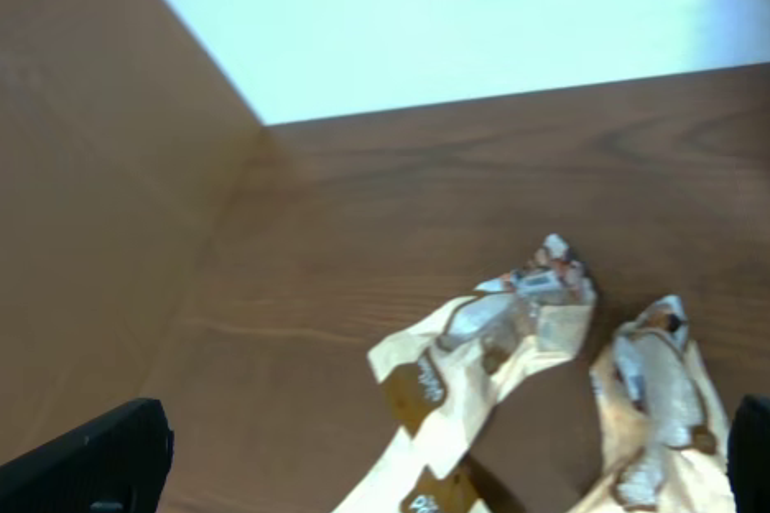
From the end effector fingertips to the beige snack packet at pixel 504,332 it is 15.4 in.
